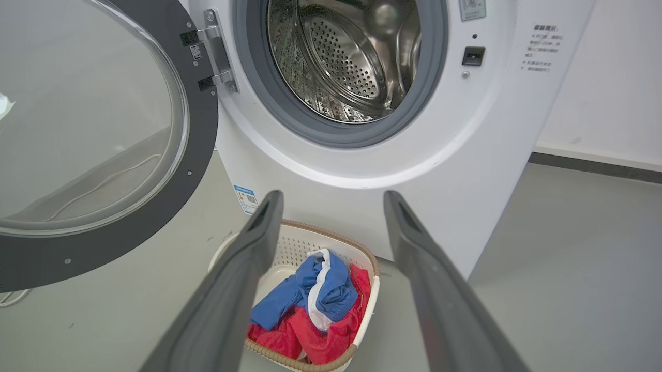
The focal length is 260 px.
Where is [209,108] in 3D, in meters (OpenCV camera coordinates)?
(-0.221, -0.141, 0.473)

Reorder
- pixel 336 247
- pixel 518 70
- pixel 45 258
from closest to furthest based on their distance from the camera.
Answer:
pixel 518 70 → pixel 45 258 → pixel 336 247

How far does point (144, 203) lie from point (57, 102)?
0.18m

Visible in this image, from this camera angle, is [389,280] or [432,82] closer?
[432,82]

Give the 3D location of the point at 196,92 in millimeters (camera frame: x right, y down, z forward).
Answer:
(-230, -161, 444)

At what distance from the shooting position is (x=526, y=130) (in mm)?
314

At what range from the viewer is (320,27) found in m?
0.71

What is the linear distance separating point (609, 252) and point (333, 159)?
0.73 m

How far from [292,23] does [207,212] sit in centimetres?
62.8

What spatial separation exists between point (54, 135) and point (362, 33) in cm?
67.3

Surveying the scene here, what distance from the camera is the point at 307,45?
29.92 inches

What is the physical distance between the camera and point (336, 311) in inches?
17.14

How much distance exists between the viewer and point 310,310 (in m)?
0.42

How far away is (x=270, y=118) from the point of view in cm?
51.1

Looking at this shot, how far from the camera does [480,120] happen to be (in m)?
0.34

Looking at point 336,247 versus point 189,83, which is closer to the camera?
point 189,83

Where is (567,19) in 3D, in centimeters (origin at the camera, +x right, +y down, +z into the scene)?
(23.6, -16.3, 23.7)

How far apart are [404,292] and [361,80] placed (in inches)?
23.07

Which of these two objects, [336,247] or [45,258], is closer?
[45,258]

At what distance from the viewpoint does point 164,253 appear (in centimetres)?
72.3

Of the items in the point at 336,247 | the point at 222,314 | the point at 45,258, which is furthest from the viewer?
the point at 336,247

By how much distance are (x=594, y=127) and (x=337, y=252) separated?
0.88 m

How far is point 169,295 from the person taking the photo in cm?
61.8
